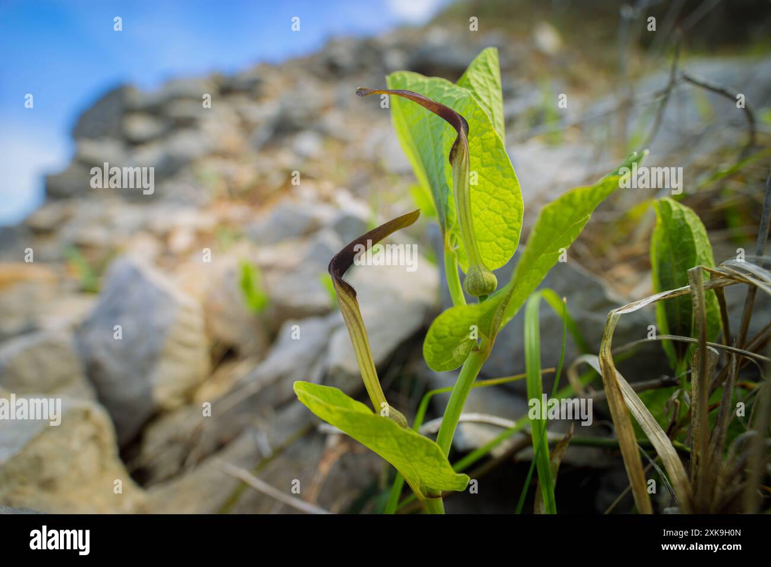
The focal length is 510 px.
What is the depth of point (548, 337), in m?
0.186
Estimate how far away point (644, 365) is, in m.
0.168
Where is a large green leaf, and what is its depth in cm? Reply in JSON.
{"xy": [523, 277], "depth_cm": 9.8}
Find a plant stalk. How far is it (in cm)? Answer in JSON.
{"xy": [455, 416], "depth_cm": 10.6}
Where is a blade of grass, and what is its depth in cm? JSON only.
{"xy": [556, 379], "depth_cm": 12.9}
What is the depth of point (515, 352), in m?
0.189
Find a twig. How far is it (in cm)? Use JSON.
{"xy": [267, 488], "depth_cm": 17.3}
